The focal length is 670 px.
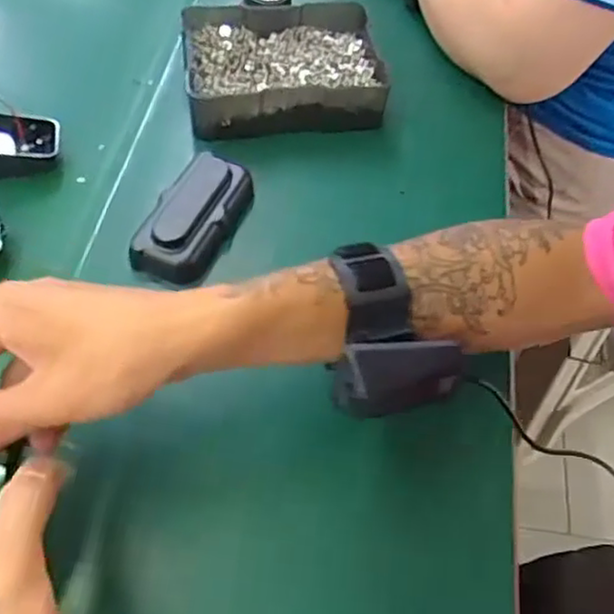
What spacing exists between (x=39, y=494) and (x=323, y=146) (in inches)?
13.92

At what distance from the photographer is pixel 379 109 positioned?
1.777 feet

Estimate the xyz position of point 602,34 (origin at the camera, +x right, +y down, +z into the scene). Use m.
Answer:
(0.238, -0.220, 0.522)

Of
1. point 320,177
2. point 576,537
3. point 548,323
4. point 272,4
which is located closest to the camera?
point 548,323

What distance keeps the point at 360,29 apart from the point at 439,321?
347mm

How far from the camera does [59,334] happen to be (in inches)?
11.77

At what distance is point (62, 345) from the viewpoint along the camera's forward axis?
0.977ft

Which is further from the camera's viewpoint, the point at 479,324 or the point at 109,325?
the point at 479,324

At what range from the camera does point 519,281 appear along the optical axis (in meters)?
0.362

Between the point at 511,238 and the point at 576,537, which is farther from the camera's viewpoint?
the point at 576,537

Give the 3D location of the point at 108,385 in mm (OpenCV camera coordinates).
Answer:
(-87, 34, 296)

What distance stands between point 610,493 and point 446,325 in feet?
3.000

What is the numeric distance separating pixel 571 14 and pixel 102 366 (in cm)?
45.8

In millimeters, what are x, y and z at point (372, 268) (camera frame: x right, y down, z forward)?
(34, -20, 342)

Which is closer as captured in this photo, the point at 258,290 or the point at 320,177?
the point at 258,290

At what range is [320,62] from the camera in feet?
1.798

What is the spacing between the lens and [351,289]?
1.098ft

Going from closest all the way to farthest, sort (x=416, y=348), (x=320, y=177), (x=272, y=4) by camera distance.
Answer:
(x=416, y=348) < (x=320, y=177) < (x=272, y=4)

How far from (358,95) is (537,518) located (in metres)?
0.838

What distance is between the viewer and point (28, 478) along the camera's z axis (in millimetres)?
298

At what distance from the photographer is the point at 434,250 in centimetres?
35.8

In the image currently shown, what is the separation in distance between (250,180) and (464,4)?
255mm

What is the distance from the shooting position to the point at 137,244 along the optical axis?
449 mm
